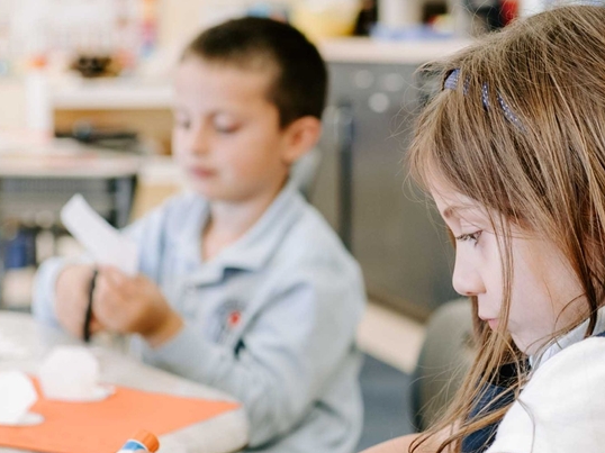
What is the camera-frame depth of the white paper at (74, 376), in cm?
137.8
